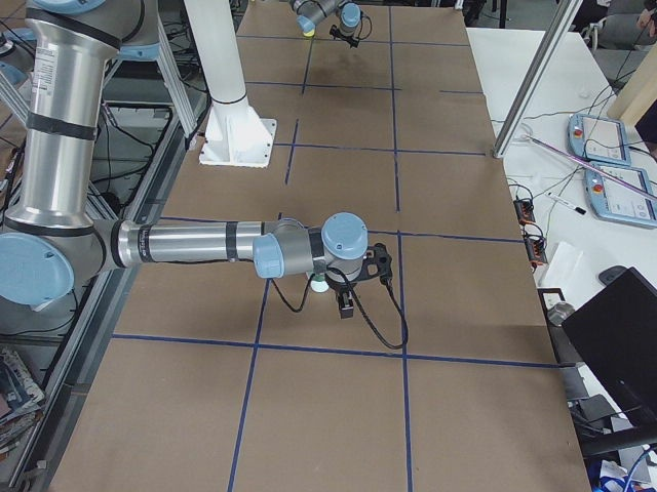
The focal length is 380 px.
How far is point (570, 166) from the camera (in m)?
1.568
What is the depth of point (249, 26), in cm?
202.2
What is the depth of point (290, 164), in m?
1.417
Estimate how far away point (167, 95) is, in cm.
130.0
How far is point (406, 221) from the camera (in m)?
1.268
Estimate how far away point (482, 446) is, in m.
0.886
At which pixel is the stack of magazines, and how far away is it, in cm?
(22, 399), 151.9 cm
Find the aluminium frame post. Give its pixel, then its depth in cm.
(533, 87), 118.4 cm
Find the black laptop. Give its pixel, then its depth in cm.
(613, 337), 84.1 cm
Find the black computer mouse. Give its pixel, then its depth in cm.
(609, 275), 122.5 cm
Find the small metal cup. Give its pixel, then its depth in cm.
(558, 313), 108.8 cm
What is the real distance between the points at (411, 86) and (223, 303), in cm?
126.9
